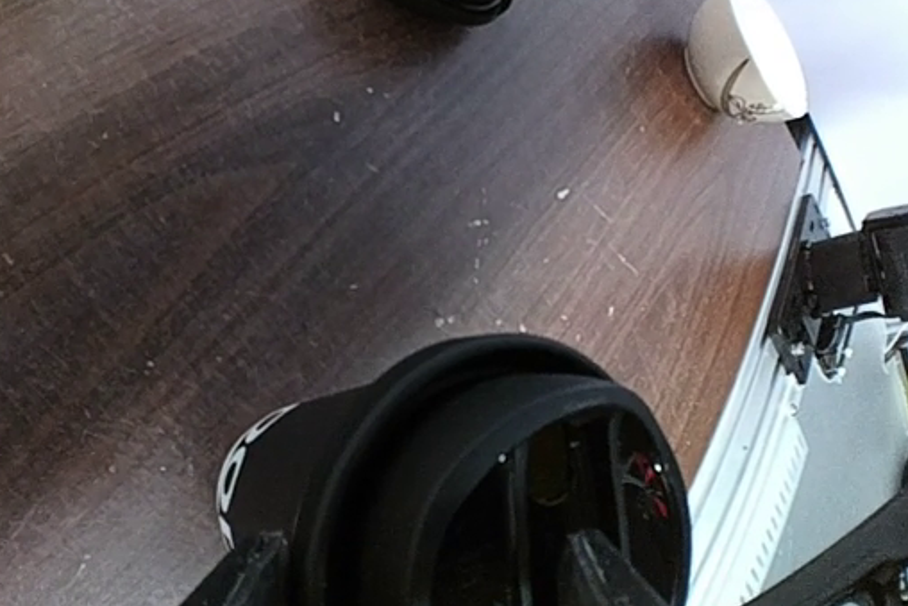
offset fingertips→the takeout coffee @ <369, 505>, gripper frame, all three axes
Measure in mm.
The move is 9 mm left, 9 mm up and 5 mm forward.
